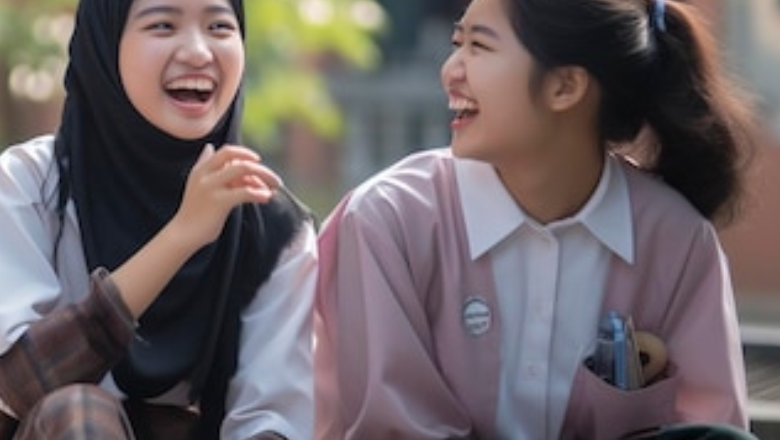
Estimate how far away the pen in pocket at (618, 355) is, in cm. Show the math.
Edge pixels: (614, 311), (615, 387)
Physical size ~ 13.4 cm
Size in the image = sqrt((615 - 614)**2 + (387 - 311)**2) = 76 px
Focal length ~ 4360 px
Depth = focal length * physical size / size in the image = 4360 * 13.4 / 76 = 768.7 cm
